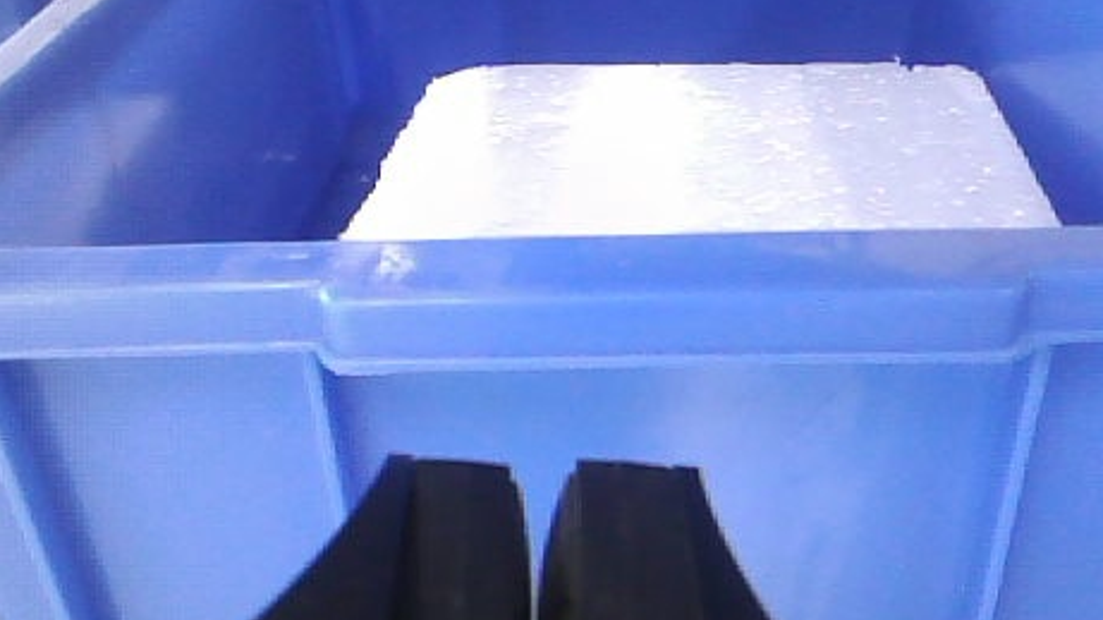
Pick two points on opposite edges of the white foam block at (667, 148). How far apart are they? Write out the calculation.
Real size ≈ 23.8 cm
Edges: (389, 153), (1016, 142)
Apparent size = √((1016 − 389)² + (153 − 142)²) = 627 px
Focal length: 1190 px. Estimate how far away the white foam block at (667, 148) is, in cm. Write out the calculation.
Depth = focal length × real size ÷ apparent size = 1190 × 23.8 ÷ 627 = 45.2 cm
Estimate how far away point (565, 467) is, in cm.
24.9
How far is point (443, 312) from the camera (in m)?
0.20
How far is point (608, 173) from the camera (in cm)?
44.3
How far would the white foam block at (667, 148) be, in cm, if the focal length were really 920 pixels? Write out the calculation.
Depth = focal length × real size ÷ apparent size = 920 × 23.8 ÷ 627 = 34.9 cm
